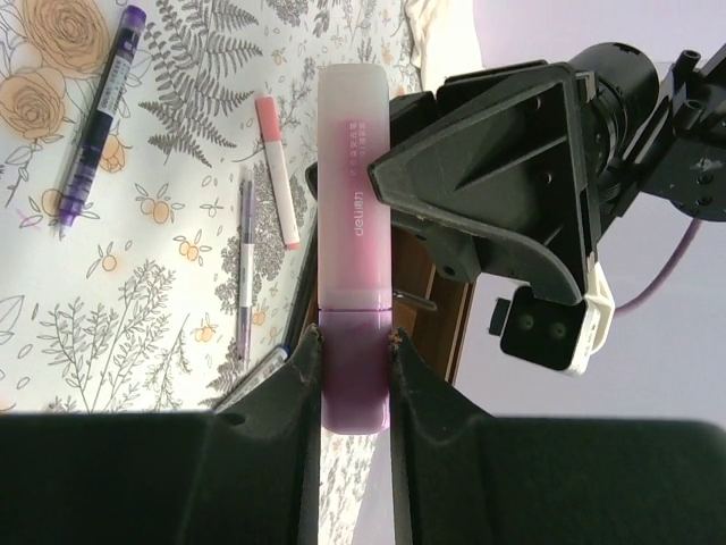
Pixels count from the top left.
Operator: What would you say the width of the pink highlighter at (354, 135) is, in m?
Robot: 0.023m
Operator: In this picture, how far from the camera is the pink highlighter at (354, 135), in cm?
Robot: 13.9cm
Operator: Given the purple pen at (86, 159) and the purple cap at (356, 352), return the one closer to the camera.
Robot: the purple cap
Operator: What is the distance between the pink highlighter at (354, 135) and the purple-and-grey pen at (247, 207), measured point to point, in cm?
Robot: 20.5cm
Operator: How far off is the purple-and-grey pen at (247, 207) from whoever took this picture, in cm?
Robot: 32.6cm
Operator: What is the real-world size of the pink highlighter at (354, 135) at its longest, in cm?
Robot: 11.4cm
